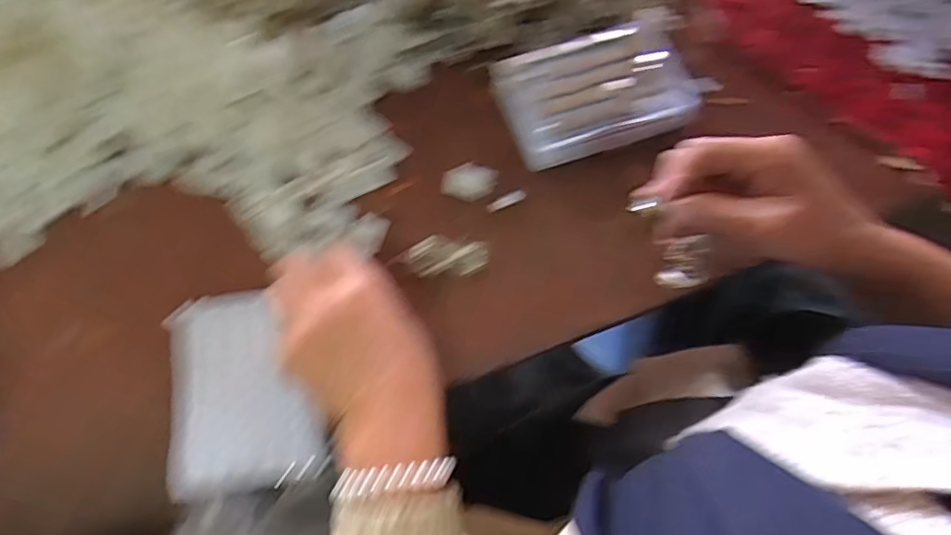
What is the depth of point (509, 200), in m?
0.451
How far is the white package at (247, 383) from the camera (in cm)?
39.2
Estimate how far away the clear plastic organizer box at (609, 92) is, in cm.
46.8
